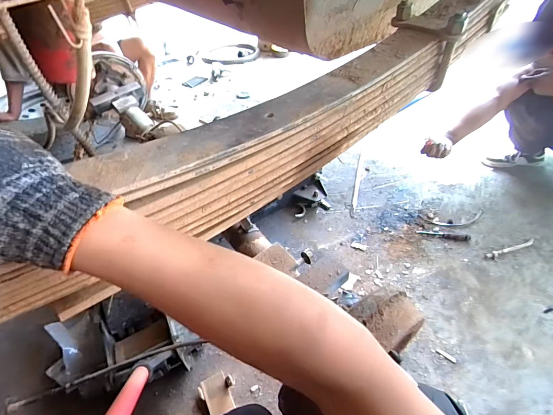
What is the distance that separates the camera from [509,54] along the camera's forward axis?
1.210 meters

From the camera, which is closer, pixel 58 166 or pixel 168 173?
pixel 58 166

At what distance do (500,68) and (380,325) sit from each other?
126.3cm

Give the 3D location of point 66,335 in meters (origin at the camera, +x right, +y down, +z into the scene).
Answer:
(-0.594, 0.361, 0.889)

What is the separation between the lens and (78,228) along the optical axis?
0.185 m

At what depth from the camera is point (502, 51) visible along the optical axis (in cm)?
124.4

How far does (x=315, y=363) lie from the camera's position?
20.1cm

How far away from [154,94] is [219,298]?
2371mm

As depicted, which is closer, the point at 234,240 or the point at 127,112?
the point at 234,240

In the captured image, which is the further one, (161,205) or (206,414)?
(206,414)

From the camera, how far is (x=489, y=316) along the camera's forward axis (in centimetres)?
100.5

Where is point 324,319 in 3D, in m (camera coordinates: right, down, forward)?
(0.032, 0.075, 0.211)

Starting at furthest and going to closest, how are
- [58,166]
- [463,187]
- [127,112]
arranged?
[463,187], [127,112], [58,166]

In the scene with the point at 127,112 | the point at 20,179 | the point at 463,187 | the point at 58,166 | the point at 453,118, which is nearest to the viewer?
the point at 20,179

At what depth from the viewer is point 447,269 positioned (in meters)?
1.168

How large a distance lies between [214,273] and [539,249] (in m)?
1.616

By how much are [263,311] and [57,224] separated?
0.437 ft

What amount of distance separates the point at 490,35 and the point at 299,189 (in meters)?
1.022

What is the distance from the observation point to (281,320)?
0.670 ft

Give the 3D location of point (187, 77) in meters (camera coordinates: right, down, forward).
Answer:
(-0.701, -1.028, 2.493)

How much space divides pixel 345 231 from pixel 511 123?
1001 mm

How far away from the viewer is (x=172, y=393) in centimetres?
84.3

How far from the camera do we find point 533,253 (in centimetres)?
130.4
